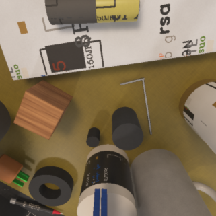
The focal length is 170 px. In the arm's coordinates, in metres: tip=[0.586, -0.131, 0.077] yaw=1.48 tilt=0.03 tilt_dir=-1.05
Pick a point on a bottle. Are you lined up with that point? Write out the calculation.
Bottle: pixel (120, 196)
Where the gripper would land: (104, 136)
Gap right in the image ≈ 0.017 m
Gap up in the image ≈ -0.014 m
Image right, in the arm's axes = (cos(yaw), sin(yaw)) = (cos(1.48), sin(1.48)) = (0.091, 0.996)
Image up, in the arm's axes = (-sin(yaw), cos(yaw)) = (-0.996, 0.091)
Move = gap right × image right + gap up × image up = 0.017 × (0.091, 0.996) + (-0.014) × (-0.996, 0.091) = (0.015, 0.016) m
Goal = tip + move = (0.586, -0.131) + (0.015, 0.016) = (0.601, -0.115) m
Length of the move = √(0.015² + 0.016²) = 0.022 m
Lined up (within 0.02 m)? 0.022 ≥ 0.02, so no
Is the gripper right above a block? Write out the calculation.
Block: pixel (42, 109)
Where the gripper would land: (104, 136)
Gap right in the image ≈ -0.058 m
Gap up in the image ≈ 0.054 m
Image right, in the arm's axes = (cos(yaw), sin(yaw)) = (cos(1.48), sin(1.48)) = (0.091, 0.996)
Image up, in the arm's axes = (-sin(yaw), cos(yaw)) = (-0.996, 0.091)
Move = gap right × image right + gap up × image up = -0.058 × (0.091, 0.996) + 0.054 × (-0.996, 0.091) = (-0.059, -0.053) m
Goal = tip + move = (0.586, -0.131) + (-0.059, -0.053) = (0.527, -0.184) m
Length of the move = √((-0.059)² + (-0.053)²) = 0.079 m
Lined up (within 0.02 m)? 0.079 ≥ 0.02, so no
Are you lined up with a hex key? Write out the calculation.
Hex key: pixel (145, 97)
Where the gripper would land: (104, 136)
Gap right in the image ≈ 0.044 m
Gap up in the image ≈ 0.055 m
Image right, in the arm's axes = (cos(yaw), sin(yaw)) = (cos(1.48), sin(1.48)) = (0.091, 0.996)
Image up, in the arm's axes = (-sin(yaw), cos(yaw)) = (-0.996, 0.091)
Move = gap right × image right + gap up × image up = 0.044 × (0.091, 0.996) + 0.055 × (-0.996, 0.091) = (-0.051, 0.049) m
Goal = tip + move = (0.586, -0.131) + (-0.051, 0.049) = (0.535, -0.082) m
Length of the move = √((-0.051)² + 0.049²) = 0.071 m
Lined up (within 0.02 m)? 0.071 ≥ 0.02, so no
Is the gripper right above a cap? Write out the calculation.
Cap: pixel (93, 137)
Where the gripper would land: (104, 136)
Gap right in the image ≈ -0.013 m
Gap up in the image ≈ 0.012 m
Image right, in the arm's axes = (cos(yaw), sin(yaw)) = (cos(1.48), sin(1.48)) = (0.091, 0.996)
Image up, in the arm's axes = (-sin(yaw), cos(yaw)) = (-0.996, 0.091)
Move = gap right × image right + gap up × image up = -0.013 × (0.091, 0.996) + 0.012 × (-0.996, 0.091) = (-0.013, -0.012) m
Goal = tip + move = (0.586, -0.131) + (-0.013, -0.012) = (0.573, -0.143) m
Length of the move = √((-0.013)² + (-0.012)²) = 0.018 m
Lined up (within 0.02 m)? 0.018 < 0.02, so yes
